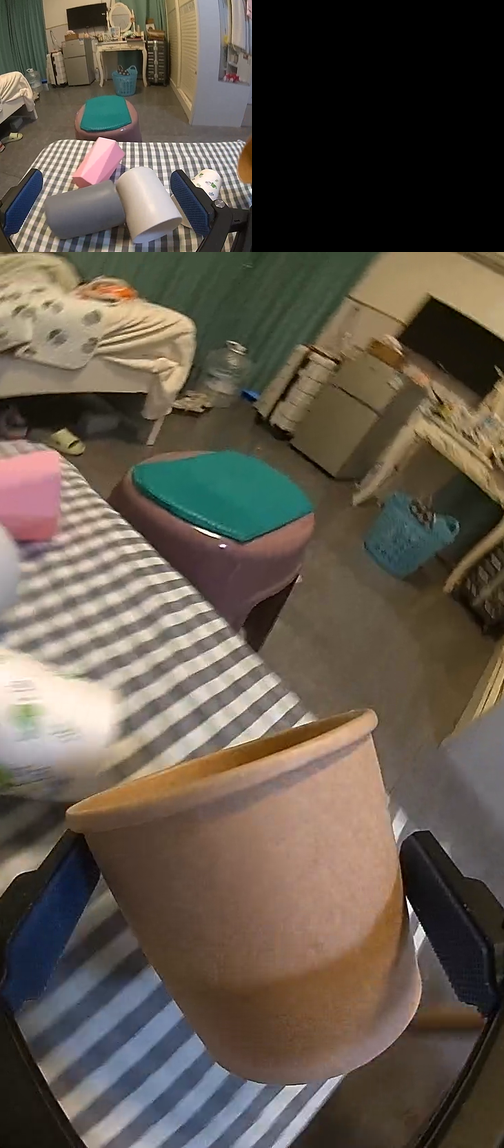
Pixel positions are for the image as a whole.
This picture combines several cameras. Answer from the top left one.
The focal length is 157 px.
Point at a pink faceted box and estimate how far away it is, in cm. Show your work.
Location: (98, 166)
Opposite edges: (85, 156), (112, 174)
Size in pixels = sqrt((112 - 85)^2 + (174 - 156)^2) = 32 px
Physical size ≈ 5.8 cm
Distance = focal length * physical size / size in pixels = 157 * 5.8 / 32 = 28.5 cm
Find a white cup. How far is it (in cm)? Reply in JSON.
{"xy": [147, 203], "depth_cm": 17.0}
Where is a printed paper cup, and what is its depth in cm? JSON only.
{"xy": [206, 182], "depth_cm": 18.4}
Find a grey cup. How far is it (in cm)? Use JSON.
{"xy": [84, 208], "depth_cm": 17.5}
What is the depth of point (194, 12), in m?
0.966
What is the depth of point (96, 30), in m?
2.372
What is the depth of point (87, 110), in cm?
66.5
